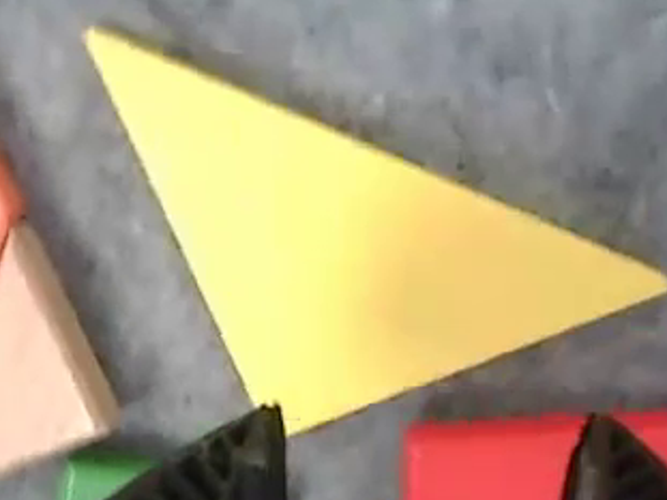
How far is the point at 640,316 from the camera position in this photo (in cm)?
15.7

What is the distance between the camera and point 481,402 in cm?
16.0

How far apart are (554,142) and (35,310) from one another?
8.2 cm

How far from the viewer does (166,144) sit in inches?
5.50

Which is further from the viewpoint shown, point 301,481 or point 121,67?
point 301,481

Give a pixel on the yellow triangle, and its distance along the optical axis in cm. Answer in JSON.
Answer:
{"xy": [346, 252], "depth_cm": 14.6}

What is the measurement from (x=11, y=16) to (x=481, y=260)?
77 millimetres

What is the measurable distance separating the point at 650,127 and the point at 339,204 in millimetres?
49

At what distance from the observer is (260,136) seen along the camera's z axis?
141mm

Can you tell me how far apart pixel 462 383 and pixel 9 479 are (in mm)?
76

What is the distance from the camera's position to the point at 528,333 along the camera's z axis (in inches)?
5.91

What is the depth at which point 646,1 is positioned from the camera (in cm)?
14.6

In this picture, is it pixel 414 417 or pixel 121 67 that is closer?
pixel 121 67

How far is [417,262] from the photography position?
0.147m

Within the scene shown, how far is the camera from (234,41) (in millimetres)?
144

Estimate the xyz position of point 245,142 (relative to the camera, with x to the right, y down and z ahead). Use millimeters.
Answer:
(-13, -15, 141)

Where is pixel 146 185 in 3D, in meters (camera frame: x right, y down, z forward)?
(-0.028, -0.010, 0.148)
